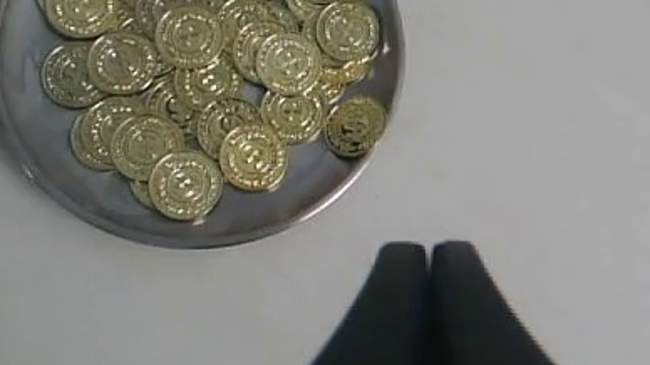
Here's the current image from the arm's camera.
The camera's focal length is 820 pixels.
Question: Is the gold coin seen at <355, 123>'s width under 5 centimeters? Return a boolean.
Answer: True

